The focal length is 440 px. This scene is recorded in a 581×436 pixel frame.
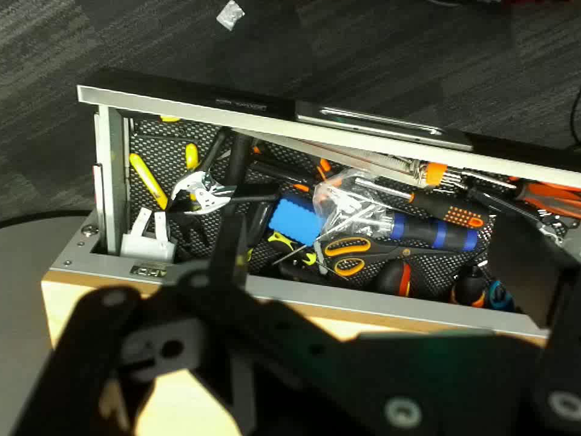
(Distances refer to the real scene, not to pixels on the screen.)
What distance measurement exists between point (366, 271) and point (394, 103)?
780 mm

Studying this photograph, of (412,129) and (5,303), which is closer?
(412,129)

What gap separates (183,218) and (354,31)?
2.859 feet

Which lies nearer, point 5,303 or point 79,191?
point 5,303

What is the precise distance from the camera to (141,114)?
543 mm

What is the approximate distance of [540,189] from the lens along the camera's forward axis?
583 mm

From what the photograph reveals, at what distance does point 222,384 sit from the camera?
0.108m

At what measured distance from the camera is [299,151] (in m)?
0.564

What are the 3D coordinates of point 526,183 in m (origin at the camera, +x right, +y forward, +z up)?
(0.314, 0.582, 0.046)

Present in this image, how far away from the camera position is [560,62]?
122.6cm

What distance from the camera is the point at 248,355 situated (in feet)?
0.297

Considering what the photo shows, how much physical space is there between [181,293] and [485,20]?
1.335 meters

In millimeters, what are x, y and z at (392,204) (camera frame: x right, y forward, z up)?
(141, 610, 18)

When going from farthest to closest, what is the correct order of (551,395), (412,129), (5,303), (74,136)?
(74,136) → (5,303) → (412,129) → (551,395)

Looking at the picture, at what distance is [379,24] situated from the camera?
1210 millimetres

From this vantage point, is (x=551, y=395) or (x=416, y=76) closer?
(x=551, y=395)

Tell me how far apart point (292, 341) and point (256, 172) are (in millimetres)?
502

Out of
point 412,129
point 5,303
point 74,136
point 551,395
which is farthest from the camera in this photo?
point 74,136

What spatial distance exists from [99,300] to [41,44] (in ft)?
4.697

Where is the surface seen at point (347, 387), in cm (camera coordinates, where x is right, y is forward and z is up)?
(0.9, 7.3, -2.8)

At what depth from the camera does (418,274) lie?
68.6 centimetres

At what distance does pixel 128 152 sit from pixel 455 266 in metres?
0.496

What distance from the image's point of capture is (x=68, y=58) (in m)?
1.287
